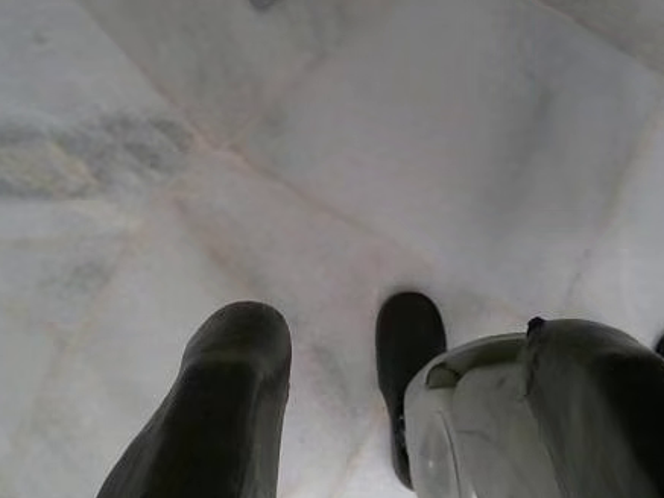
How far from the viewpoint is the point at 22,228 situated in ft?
2.135

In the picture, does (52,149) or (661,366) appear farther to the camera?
(52,149)

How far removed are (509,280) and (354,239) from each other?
0.541ft

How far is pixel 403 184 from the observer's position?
636mm

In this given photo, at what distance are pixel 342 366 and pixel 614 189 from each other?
0.336m

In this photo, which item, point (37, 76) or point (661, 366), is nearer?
point (661, 366)

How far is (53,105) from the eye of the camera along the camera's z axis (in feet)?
2.144

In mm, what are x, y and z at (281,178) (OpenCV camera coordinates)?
(-51, -72, 641)

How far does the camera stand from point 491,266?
0.630m

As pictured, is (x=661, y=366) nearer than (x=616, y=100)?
Yes

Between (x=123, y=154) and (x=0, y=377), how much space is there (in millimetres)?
266

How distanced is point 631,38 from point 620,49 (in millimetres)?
16

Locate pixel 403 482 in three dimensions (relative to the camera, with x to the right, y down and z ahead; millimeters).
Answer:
(73, 239, 620)

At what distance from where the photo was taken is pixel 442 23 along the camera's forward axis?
0.641 m

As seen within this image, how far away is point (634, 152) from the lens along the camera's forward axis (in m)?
0.632

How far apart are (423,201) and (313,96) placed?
0.156m

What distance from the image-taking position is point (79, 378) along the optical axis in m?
0.643

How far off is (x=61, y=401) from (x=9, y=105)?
313 millimetres

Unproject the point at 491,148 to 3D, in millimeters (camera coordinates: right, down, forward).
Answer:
(165, -104, 635)

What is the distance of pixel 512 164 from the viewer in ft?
2.080

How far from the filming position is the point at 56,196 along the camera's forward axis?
25.60 inches
